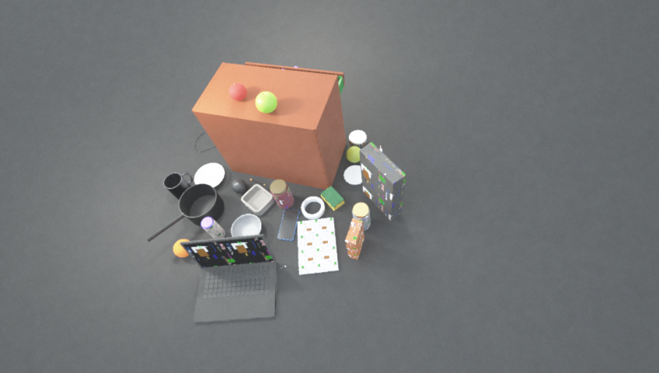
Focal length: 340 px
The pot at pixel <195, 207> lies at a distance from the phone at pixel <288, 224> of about 0.5 metres.
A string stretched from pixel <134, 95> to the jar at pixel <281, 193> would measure 1.3 metres.
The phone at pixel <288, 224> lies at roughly 1.5 metres from the camera.
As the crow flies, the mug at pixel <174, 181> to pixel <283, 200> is 0.6 metres.
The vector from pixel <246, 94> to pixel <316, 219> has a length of 0.6 metres.
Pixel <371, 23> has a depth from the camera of 2.1 metres.
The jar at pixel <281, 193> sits 1.4 metres from the camera.
